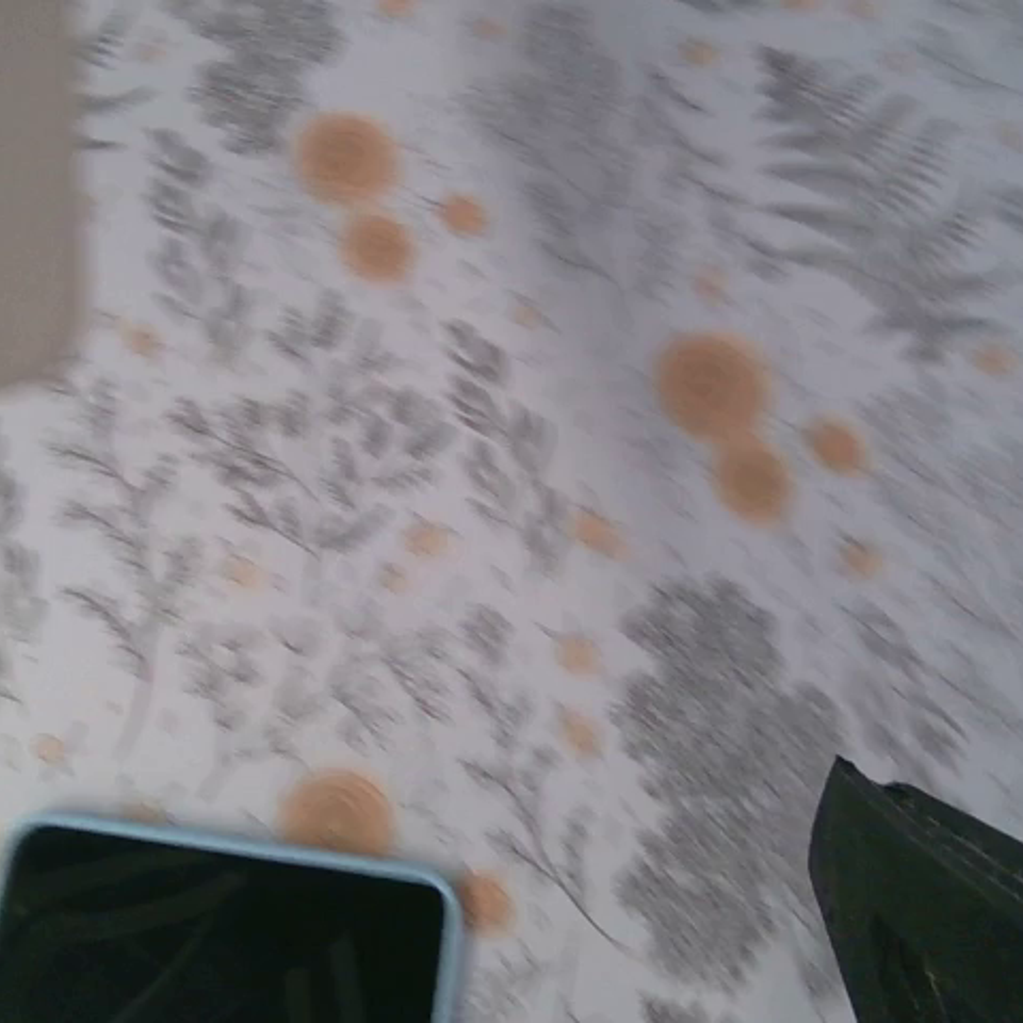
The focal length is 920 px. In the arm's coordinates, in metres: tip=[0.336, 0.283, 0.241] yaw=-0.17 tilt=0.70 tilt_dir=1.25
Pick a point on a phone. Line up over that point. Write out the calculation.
Phone: pixel (171, 926)
Spot straight below the gripper: (337, 782)
Offset right in the image ≈ -0.052 m
Offset up in the image ≈ -0.044 m
Image right, in the arm's axes = (cos(yaw), sin(yaw)) = (cos(-0.17), sin(-0.17)) = (0.986, -0.169)
Image up, in the arm's axes = (-sin(yaw), cos(yaw)) = (0.169, 0.986)
Move = offset right × image right + offset up × image up = -0.052 × (0.986, -0.169) + (-0.044) × (0.169, 0.986) = (-0.059, -0.035) m
Target = tip + move = (0.336, 0.283) + (-0.059, -0.035) = (0.277, 0.248) m
Distance to move = √((-0.059)² + (-0.035)²) = 0.069 m
Lined up before the move (within 0.02 m)? 0.069 ≥ 0.02, so no
